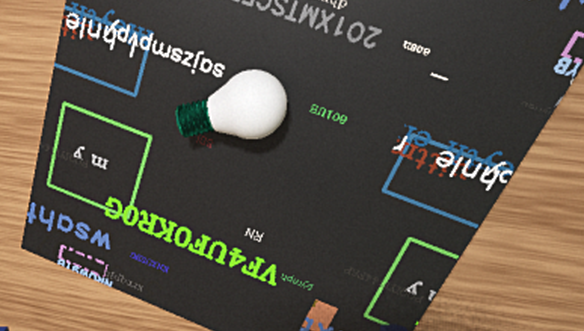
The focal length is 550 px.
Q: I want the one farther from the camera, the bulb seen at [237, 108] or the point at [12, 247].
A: The point at [12, 247]
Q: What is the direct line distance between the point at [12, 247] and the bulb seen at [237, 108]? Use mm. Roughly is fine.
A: 161 millimetres
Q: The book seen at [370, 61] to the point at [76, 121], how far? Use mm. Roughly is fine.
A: 111 millimetres
